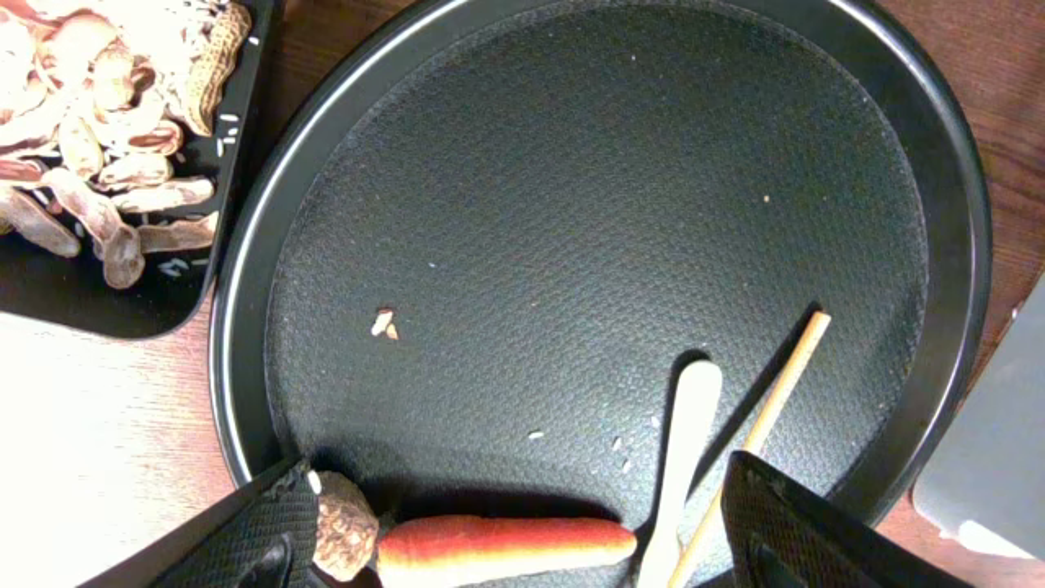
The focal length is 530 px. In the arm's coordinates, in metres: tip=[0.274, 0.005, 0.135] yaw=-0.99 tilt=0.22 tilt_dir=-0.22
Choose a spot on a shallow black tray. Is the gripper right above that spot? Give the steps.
Shallow black tray: at (196, 280)
Going straight down, the gripper lands at: (472, 275)
Error right in the picture ≈ -0.107 m
Error up in the picture ≈ 0.004 m
Picture right, in the arm's axes = (cos(yaw), sin(yaw)) = (cos(-0.99), sin(-0.99)) = (0.549, -0.836)
Picture up, in the arm's axes = (-sin(yaw), cos(yaw)) = (0.836, 0.549)
Move = error right × picture right + error up × picture up = -0.107 × (0.549, -0.836) + 0.004 × (0.836, 0.549) = (-0.055, 0.092) m
Goal = tip + move = (0.274, 0.005) + (-0.055, 0.092) = (0.219, 0.097) m
Length of the move = √((-0.055)² + 0.092²) = 0.107 m
Lined up (within 0.02 m)? 0.107 ≥ 0.02, so no
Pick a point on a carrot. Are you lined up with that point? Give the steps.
Carrot: at (506, 541)
Going straight down, the gripper lands at: (472, 275)
Error right in the picture ≈ 0.012 m
Error up in the picture ≈ -0.125 m
Picture right, in the arm's axes = (cos(yaw), sin(yaw)) = (cos(-0.99), sin(-0.99)) = (0.549, -0.836)
Picture up, in the arm's axes = (-sin(yaw), cos(yaw)) = (0.836, 0.549)
Move = error right × picture right + error up × picture up = 0.012 × (0.549, -0.836) + (-0.125) × (0.836, 0.549) = (-0.098, -0.079) m
Goal = tip + move = (0.274, 0.005) + (-0.098, -0.079) = (0.176, -0.074) m
Length of the move = √((-0.098)² + (-0.079)²) = 0.126 m
Lined up (within 0.02 m)? 0.126 ≥ 0.02, so no
